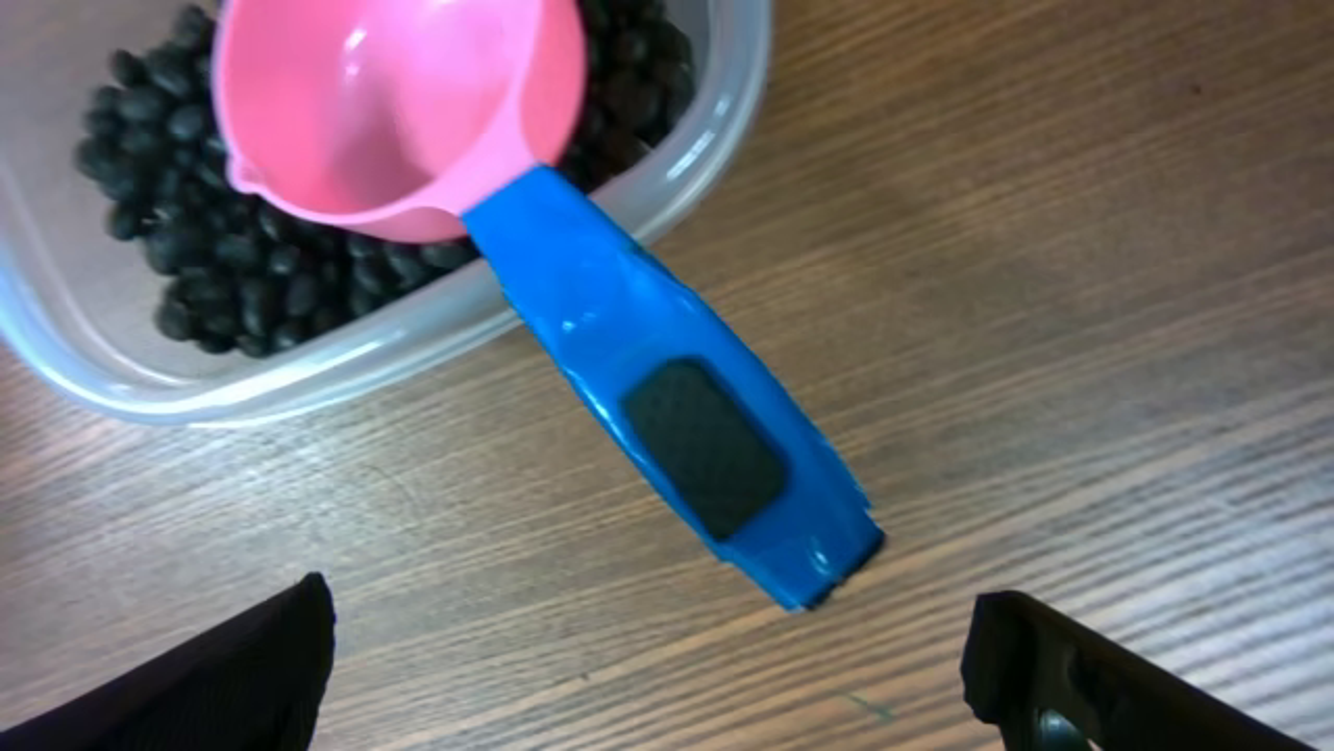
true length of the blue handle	8.1 centimetres.
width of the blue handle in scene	2.4 centimetres.
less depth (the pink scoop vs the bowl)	The bowl.
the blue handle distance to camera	10.0 centimetres.
